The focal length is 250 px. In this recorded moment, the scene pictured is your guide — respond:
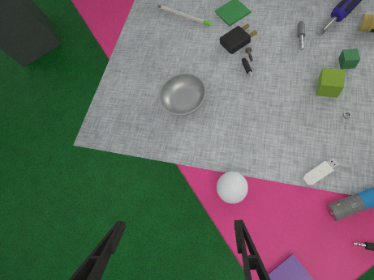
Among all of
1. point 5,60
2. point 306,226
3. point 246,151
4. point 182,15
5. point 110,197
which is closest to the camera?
point 306,226

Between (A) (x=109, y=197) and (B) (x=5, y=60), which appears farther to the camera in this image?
(B) (x=5, y=60)

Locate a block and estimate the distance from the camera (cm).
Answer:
(330, 82), 35.0 cm

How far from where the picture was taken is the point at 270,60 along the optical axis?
1.384 feet

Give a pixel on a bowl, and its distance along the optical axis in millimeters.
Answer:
[182,94], 434 millimeters

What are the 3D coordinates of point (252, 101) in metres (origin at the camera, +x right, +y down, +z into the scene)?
(0.109, -0.065, 0.403)

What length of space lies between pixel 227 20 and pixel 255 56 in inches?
3.93

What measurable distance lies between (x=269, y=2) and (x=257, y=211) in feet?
1.289

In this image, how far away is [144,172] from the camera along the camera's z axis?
128.3 centimetres

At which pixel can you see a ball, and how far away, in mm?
[232, 187], 320 mm

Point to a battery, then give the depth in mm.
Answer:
[358,203], 297 mm

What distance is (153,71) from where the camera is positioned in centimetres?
47.2

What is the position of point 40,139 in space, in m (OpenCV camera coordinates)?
(-0.854, -0.005, 1.516)

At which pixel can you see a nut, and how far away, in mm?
[347, 113], 356 mm

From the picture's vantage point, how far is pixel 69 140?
1.465 metres

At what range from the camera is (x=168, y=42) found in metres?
0.490

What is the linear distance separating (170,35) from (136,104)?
159mm

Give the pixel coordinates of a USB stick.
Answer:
[319,171]

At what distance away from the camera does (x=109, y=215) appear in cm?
124.8

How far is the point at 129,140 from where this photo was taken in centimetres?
43.0

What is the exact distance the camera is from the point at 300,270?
0.982 feet

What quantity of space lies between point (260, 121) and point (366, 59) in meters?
0.201

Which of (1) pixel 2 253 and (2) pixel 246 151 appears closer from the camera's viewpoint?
(2) pixel 246 151
